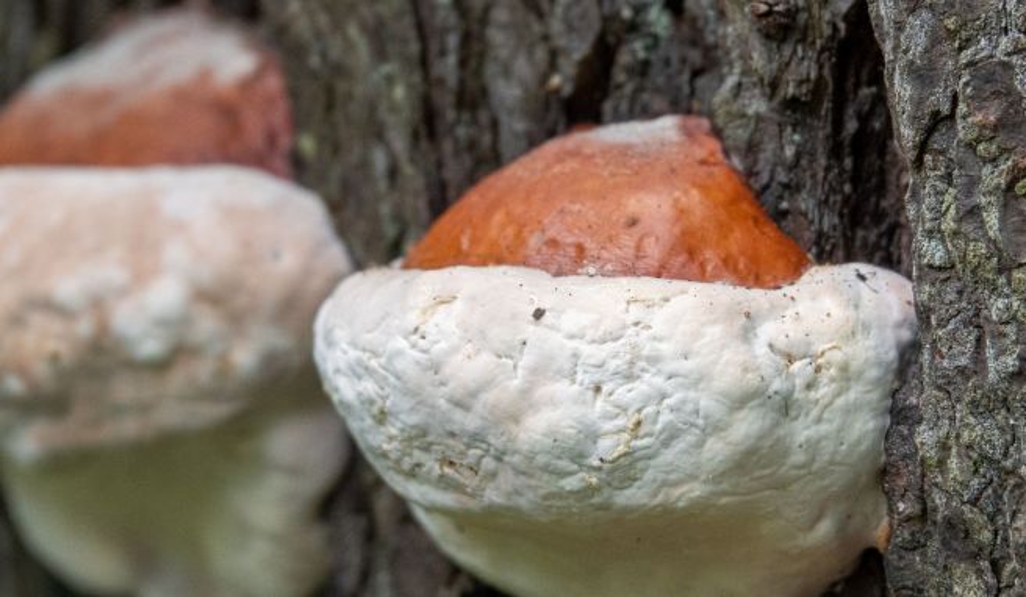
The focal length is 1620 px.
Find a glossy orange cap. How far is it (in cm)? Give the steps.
Pixel: (620, 210)
Endpoints: (444, 213), (804, 253)
Span in pixels = √((804 - 444)² + (253 - 213)²) = 362 px
Real span ≈ 5.8 cm
Distance from the camera = focal length · real span / span in pixels = 1620 · 5.8 / 362 = 26.0 cm
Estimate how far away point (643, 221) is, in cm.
25.4
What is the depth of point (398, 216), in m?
0.325
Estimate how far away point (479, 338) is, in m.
0.245
